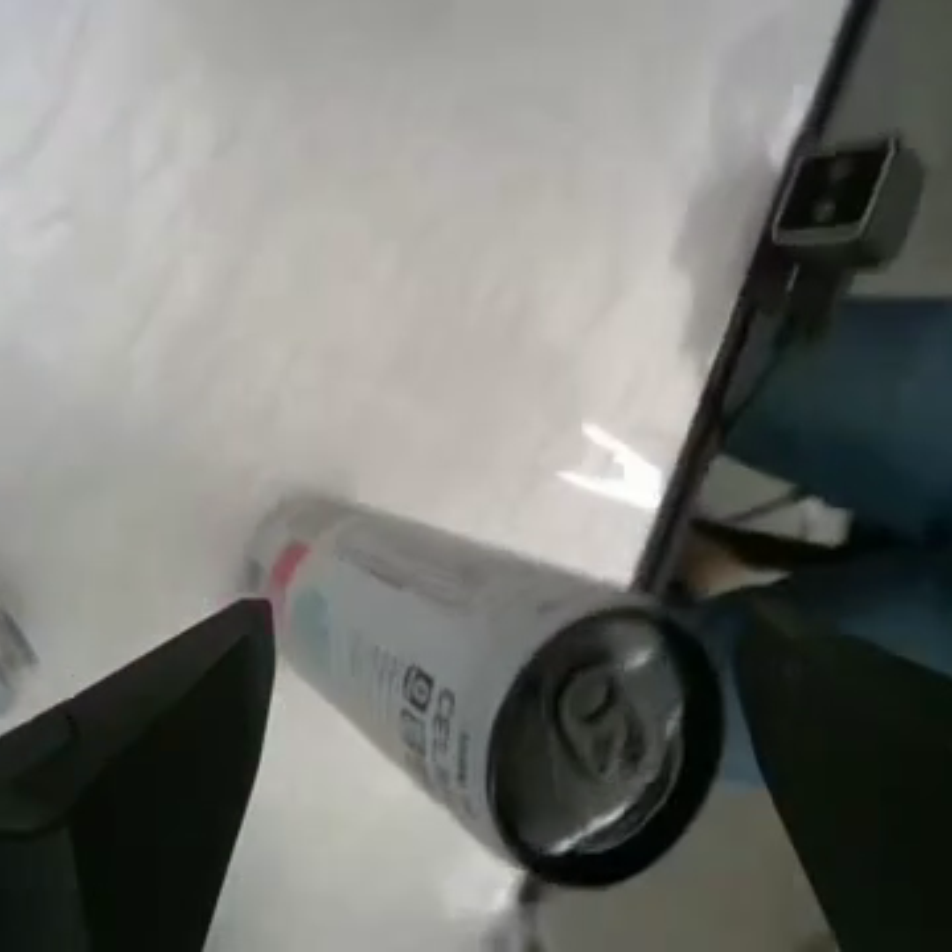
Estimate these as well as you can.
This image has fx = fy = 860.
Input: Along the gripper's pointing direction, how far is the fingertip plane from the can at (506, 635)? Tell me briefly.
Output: 1.5in in the pointing direction.
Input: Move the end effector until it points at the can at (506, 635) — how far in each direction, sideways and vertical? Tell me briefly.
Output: Slide 0.2in to the right and 0.9in down.
